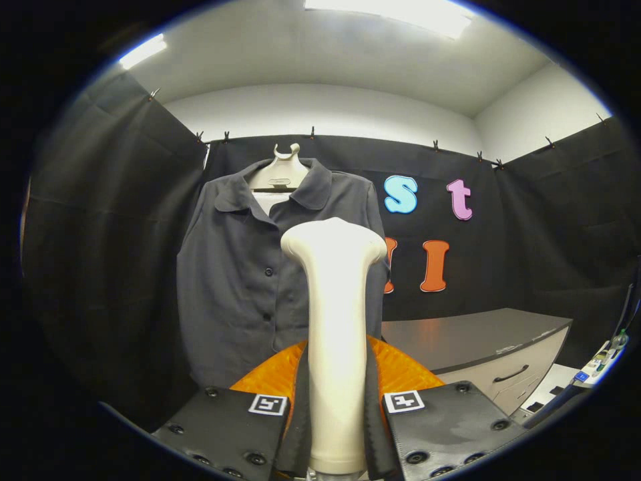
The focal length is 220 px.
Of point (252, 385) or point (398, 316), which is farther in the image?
point (398, 316)

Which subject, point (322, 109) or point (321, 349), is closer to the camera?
point (321, 349)

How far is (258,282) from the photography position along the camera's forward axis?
402 mm

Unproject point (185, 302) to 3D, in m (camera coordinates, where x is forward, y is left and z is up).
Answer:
(0.374, 0.282, -0.141)

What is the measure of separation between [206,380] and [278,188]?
51.7cm

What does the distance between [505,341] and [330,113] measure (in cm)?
211.0

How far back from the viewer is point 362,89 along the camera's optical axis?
1771mm

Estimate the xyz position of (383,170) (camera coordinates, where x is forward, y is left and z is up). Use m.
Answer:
(1.244, -0.379, 0.502)

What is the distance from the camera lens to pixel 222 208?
1.454 feet

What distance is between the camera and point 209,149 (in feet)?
4.335

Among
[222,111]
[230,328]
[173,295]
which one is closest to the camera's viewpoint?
[230,328]

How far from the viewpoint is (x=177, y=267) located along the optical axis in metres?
0.390

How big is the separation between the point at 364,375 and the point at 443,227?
1.309 metres

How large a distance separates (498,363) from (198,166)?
174.5 cm

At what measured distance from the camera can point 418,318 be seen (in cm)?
110.8

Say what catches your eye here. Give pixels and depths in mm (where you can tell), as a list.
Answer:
- pale garment steamer (335,321): 117 mm
- pale hanger form (282,175)
- grey worktop (472,337): 371 mm
- dark shirt (252,280): 405 mm

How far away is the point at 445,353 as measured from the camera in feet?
1.033

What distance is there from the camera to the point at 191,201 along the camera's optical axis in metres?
1.161
